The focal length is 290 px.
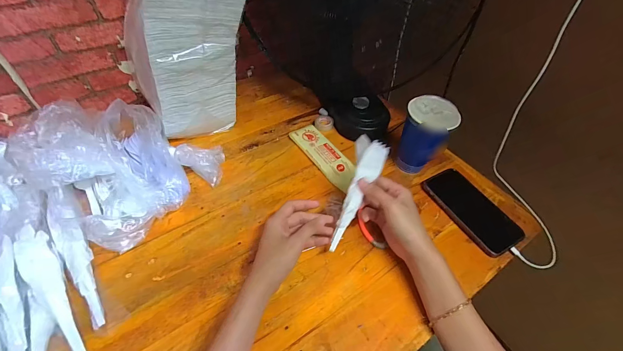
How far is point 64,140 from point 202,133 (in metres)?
0.20

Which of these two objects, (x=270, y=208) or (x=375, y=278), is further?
(x=270, y=208)

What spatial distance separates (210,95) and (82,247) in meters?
0.28

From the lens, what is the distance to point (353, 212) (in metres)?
0.39

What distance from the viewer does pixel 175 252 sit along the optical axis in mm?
389

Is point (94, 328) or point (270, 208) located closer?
point (94, 328)

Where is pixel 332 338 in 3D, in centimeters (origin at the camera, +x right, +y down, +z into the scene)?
(2.4, 18.9, 33.7)

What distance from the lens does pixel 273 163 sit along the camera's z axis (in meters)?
0.51

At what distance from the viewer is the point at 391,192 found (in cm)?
39.5

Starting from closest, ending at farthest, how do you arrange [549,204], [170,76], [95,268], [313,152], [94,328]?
1. [94,328]
2. [95,268]
3. [170,76]
4. [313,152]
5. [549,204]

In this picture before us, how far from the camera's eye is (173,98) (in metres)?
0.45

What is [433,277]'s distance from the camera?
0.34 meters

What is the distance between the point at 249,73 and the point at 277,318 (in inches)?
20.70

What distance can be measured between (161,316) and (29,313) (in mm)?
132

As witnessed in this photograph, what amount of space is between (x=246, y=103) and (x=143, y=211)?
29.6cm

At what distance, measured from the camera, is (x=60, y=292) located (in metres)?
0.33

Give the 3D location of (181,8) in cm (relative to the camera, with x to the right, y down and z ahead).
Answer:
(-17.0, -21.8, 37.9)

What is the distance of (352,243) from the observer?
417 mm

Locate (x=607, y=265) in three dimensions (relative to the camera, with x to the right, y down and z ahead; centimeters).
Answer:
(65.6, 19.9, 64.3)

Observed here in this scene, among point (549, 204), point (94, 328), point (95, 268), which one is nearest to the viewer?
point (94, 328)

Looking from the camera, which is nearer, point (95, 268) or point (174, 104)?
point (95, 268)

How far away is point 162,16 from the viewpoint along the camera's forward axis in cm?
37.4

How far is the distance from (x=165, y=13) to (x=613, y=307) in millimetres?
1058
